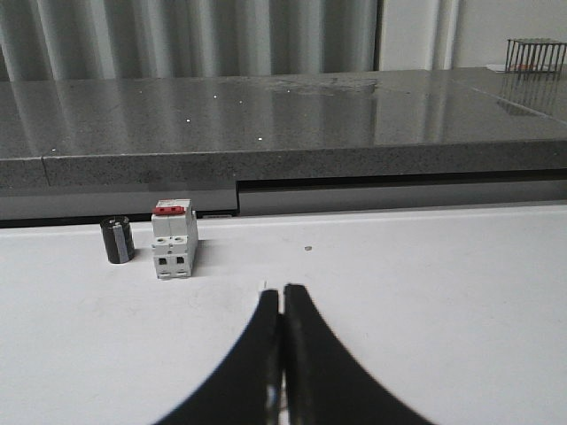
[INFO] length (the small dark cylinder near 117,234): 5 cm
